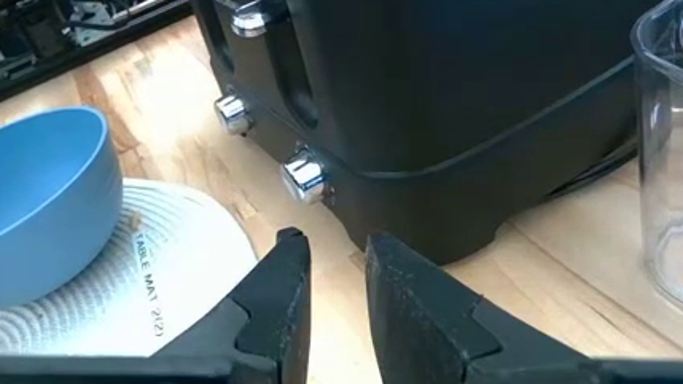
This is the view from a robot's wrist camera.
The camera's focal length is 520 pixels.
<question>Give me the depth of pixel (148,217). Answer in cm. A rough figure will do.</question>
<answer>roughly 35 cm</answer>
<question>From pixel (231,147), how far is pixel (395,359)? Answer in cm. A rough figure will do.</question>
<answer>roughly 34 cm</answer>
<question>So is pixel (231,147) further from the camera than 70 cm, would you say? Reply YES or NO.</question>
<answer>NO</answer>
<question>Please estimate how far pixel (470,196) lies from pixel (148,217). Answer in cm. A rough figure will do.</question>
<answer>roughly 22 cm</answer>
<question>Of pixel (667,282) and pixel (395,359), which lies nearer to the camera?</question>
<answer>pixel (395,359)</answer>
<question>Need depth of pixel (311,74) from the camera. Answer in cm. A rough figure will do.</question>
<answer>roughly 23 cm</answer>
